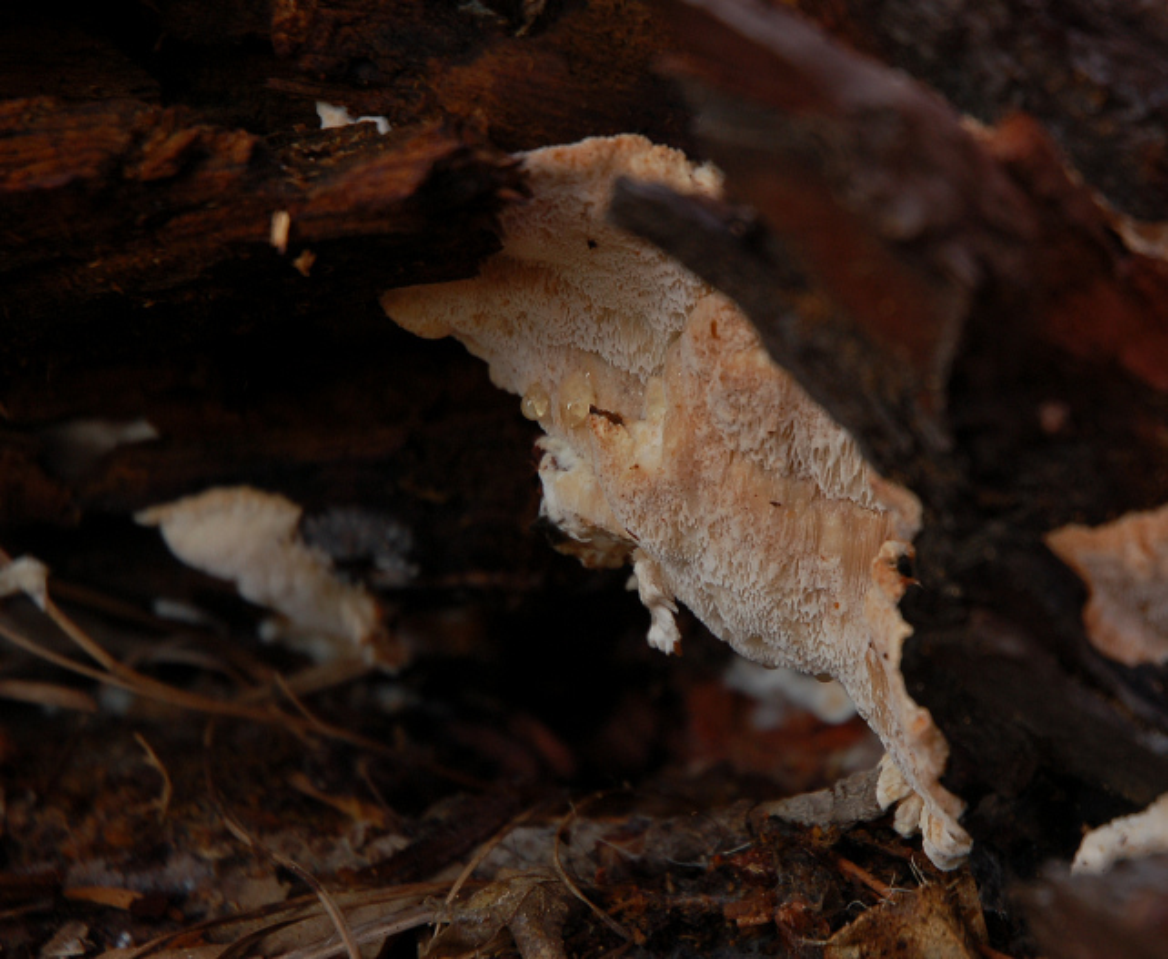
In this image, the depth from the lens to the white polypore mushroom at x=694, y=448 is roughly 9 cm.
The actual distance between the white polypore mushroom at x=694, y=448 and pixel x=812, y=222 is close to 3 cm.
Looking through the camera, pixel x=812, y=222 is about 6 cm away.
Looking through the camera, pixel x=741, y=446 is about 9 cm away.
